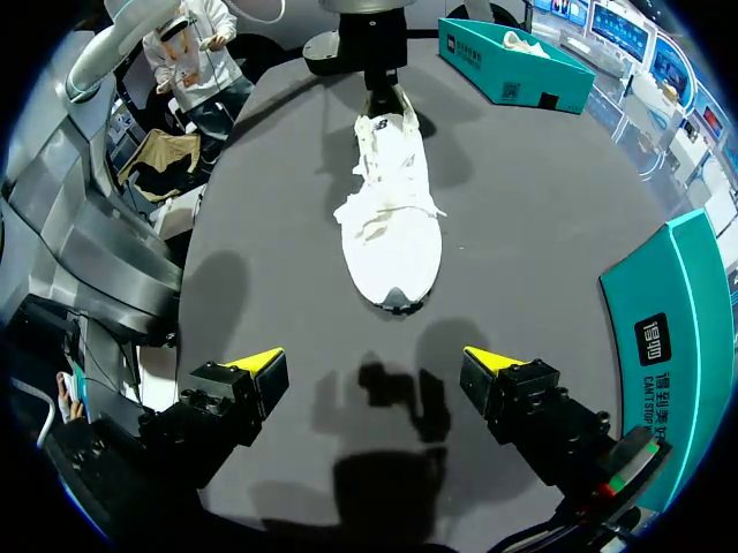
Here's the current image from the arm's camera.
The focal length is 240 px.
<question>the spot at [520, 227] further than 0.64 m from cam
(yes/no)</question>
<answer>No</answer>
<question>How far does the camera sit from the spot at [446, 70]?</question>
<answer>0.478 m</answer>
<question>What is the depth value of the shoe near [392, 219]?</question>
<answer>0.225 m</answer>
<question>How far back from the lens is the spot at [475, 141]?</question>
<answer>0.345 m</answer>
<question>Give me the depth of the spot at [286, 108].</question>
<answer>0.475 m</answer>
